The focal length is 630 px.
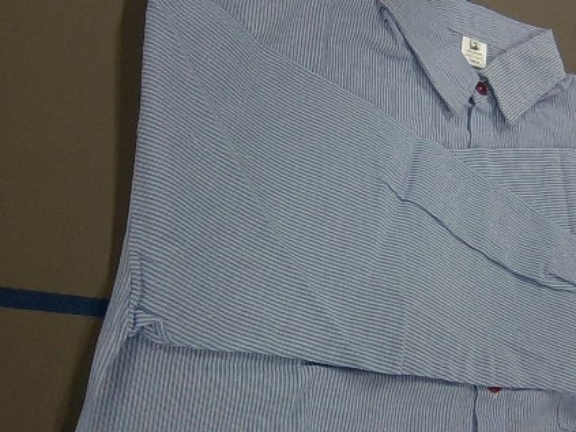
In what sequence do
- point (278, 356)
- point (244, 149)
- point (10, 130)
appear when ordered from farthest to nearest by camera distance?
point (244, 149) → point (278, 356) → point (10, 130)

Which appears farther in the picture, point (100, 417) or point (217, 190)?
point (217, 190)

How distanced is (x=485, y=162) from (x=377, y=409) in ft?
0.705

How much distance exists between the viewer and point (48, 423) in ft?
1.079

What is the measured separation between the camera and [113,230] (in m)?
0.367

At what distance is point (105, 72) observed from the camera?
390mm

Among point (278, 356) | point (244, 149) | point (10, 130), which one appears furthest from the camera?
point (244, 149)

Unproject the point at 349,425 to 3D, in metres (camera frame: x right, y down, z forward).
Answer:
(0.038, 0.130, 0.391)

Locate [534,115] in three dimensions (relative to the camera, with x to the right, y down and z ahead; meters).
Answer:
(0.214, -0.088, 0.535)

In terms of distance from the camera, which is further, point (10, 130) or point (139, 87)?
point (139, 87)

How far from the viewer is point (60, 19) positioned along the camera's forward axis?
387 mm

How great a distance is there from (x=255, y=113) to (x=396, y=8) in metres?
0.159

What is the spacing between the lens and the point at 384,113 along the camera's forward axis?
0.466m

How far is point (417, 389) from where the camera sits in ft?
1.366

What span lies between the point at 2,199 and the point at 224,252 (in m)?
0.121

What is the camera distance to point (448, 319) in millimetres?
438

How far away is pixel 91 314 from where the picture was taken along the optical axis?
1.153 feet

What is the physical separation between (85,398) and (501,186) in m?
0.338

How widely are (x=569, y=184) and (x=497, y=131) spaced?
0.084 m

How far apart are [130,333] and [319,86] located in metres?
0.214

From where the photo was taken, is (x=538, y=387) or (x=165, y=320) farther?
(x=538, y=387)

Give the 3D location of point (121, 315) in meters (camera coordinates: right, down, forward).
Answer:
(-0.088, 0.053, 0.346)

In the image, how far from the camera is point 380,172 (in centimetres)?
44.7
